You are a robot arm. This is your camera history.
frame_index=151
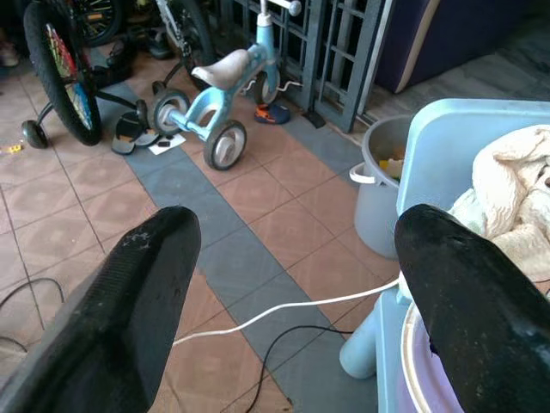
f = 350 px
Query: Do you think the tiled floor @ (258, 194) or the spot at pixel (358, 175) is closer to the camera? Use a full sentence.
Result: Comparing how far the tiled floor @ (258, 194) and the spot at pixel (358, 175) are from the camera, the nearer is the spot at pixel (358, 175).
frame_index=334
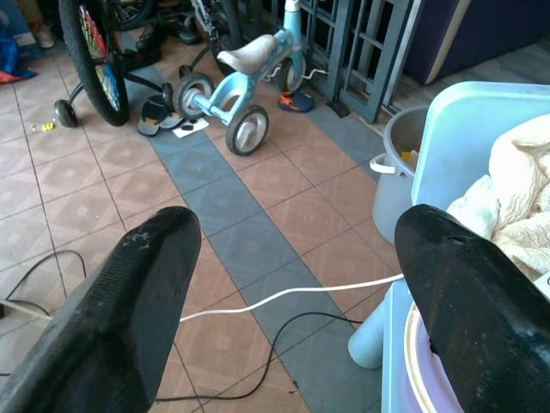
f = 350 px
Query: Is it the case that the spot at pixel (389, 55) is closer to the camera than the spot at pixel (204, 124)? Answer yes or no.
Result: Yes
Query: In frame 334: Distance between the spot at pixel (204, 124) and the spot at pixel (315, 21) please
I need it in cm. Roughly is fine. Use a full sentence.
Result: Taking depth into account, the spot at pixel (204, 124) and the spot at pixel (315, 21) are 57 cm apart.
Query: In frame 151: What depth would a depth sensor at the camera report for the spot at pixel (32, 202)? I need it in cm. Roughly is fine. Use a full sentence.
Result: The photo places the spot at pixel (32, 202) at a depth of 107 cm.
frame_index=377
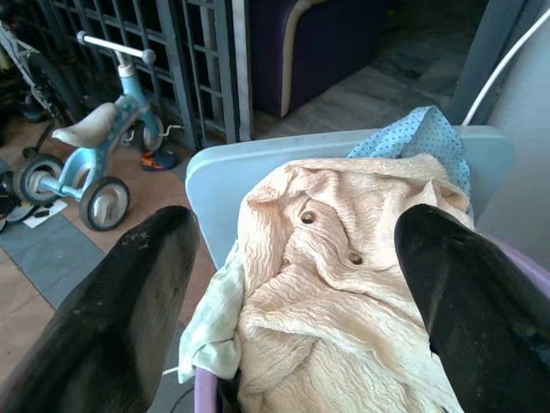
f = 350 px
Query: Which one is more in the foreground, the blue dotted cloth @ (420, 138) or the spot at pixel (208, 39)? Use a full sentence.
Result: Comparing how far the blue dotted cloth @ (420, 138) and the spot at pixel (208, 39) are from the camera, the nearer is the blue dotted cloth @ (420, 138).
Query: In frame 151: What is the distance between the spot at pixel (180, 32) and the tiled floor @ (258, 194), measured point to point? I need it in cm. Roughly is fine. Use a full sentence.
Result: The distance of the spot at pixel (180, 32) from the tiled floor @ (258, 194) is about 73 cm.
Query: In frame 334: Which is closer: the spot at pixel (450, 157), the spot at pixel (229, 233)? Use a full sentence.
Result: Between the spot at pixel (450, 157) and the spot at pixel (229, 233), the one closer to the camera is the spot at pixel (450, 157).
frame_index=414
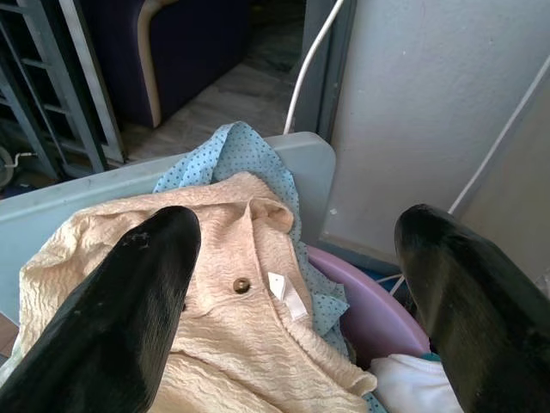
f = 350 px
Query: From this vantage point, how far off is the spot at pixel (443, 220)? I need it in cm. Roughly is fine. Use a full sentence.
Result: Measured from the camera, the spot at pixel (443, 220) is 9 cm away.
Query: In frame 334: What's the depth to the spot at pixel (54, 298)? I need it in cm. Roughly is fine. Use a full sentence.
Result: Looking through the camera, the spot at pixel (54, 298) is about 88 cm away.
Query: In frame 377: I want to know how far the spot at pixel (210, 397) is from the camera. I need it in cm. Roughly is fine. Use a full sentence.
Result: In camera coordinates, the spot at pixel (210, 397) has a depth of 25 cm.
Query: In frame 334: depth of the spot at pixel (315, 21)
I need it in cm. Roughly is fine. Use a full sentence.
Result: The distance between the lens and the spot at pixel (315, 21) is 131 cm.
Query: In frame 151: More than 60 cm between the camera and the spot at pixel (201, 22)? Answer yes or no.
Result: Yes
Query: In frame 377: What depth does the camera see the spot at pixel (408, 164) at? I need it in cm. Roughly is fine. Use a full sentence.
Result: The spot at pixel (408, 164) lies at roughly 37 cm from the camera.
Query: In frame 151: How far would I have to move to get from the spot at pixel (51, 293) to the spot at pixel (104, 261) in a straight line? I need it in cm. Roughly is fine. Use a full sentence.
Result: The straight-line distance between the spot at pixel (51, 293) and the spot at pixel (104, 261) is 102 cm.
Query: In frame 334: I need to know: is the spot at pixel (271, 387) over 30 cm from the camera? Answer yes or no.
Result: Yes
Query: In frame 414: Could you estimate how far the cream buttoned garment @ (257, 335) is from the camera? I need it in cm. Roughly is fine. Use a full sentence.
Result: Seen from the camera, the cream buttoned garment @ (257, 335) lies at a depth of 27 cm.
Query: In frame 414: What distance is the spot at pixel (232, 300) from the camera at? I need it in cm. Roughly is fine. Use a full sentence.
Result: The z-distance from the camera to the spot at pixel (232, 300) is 29 cm.
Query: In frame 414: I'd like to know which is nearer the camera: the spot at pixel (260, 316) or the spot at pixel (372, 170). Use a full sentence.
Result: Between the spot at pixel (260, 316) and the spot at pixel (372, 170), the one more in the foreground is the spot at pixel (260, 316).
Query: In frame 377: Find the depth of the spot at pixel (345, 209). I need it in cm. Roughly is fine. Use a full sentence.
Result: The spot at pixel (345, 209) is at a depth of 35 cm.
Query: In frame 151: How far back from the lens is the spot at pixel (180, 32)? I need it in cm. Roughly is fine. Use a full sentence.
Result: From the lens, the spot at pixel (180, 32) is about 134 cm away.
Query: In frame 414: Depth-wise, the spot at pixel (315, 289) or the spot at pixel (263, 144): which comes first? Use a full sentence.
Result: Of the spot at pixel (315, 289) and the spot at pixel (263, 144), the one in front from the camera's view is the spot at pixel (315, 289).
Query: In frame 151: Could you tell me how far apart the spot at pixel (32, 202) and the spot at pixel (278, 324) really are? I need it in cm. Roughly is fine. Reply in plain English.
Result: Straight-line distance, the spot at pixel (32, 202) to the spot at pixel (278, 324): 84 cm.
